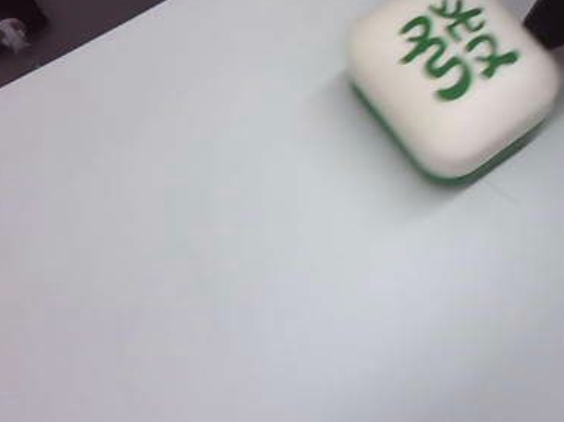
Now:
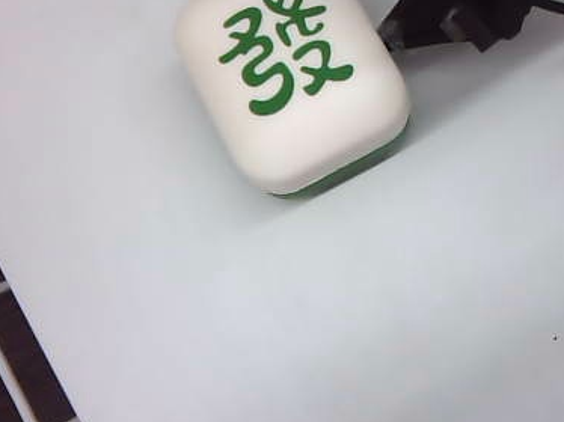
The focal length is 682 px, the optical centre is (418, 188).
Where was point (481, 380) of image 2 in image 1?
out of view
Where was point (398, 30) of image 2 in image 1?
moved
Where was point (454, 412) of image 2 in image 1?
out of view
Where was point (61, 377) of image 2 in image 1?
out of view
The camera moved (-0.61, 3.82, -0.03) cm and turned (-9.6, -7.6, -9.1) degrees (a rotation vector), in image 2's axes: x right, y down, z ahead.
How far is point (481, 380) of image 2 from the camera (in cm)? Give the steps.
Same point in image 1: out of view, so can't triangulate
Depth by eye ≈ 33.2 cm
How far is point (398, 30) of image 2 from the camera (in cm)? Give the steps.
Same point in image 1: it moved, so can't triangulate
Depth by eye ≈ 32.7 cm
